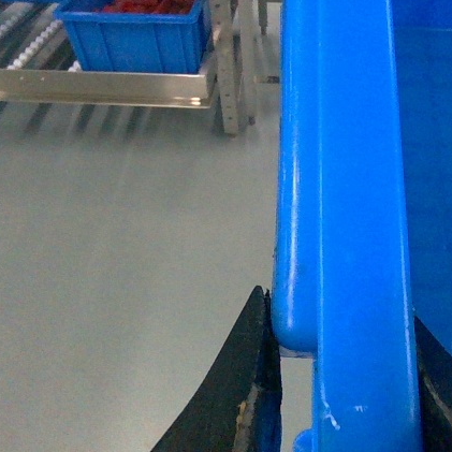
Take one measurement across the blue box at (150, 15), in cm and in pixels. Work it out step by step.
Real span ≈ 37.9 cm
Endpoints: (55, 12), (209, 17)
Span in the image = √((209 − 55)² + (17 − 12)²) = 154 px
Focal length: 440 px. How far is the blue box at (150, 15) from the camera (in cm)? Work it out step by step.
Distance = focal length × real span ÷ span in the image = 440 × 37.9 ÷ 154 = 108.3 cm
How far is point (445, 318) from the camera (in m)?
0.222
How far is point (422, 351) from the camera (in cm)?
6.9
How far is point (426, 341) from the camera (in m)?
0.071
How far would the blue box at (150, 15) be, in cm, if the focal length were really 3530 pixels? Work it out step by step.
Distance = focal length × real span ÷ span in the image = 3530 × 37.9 ÷ 154 = 868.7 cm
